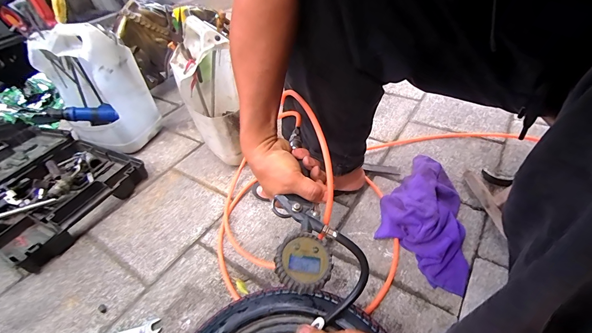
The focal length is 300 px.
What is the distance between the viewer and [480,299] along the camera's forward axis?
490mm

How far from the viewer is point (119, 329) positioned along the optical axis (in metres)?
0.515

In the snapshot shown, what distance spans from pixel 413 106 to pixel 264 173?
0.699 metres

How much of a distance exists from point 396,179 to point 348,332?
17.60 inches

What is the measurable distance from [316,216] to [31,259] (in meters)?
0.597

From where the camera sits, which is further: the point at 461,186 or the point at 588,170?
the point at 461,186

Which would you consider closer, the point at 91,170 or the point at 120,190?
the point at 120,190

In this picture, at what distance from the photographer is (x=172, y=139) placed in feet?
3.077

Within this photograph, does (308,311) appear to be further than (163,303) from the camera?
No

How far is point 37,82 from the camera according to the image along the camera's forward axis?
45.04 inches

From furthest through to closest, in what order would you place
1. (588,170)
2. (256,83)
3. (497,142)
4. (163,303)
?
(497,142), (163,303), (256,83), (588,170)

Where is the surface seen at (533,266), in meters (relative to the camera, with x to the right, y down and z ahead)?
(0.145, 0.061, 0.180)

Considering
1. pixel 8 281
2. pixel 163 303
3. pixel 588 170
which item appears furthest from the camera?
pixel 8 281

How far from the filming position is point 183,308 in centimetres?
53.7

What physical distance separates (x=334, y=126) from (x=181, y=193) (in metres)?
0.451

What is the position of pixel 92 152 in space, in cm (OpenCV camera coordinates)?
(-58.5, -4.1, 85.2)

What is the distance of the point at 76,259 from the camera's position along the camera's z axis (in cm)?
63.0

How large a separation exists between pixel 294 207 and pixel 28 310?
56.1cm

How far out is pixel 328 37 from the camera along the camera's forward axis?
40.9 cm

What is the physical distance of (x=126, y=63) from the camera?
82.7 cm

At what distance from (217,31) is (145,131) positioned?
1.356 ft

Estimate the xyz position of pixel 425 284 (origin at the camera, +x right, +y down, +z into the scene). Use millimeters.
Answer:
(229, 209, 526)

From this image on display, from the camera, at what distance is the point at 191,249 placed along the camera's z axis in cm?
63.0
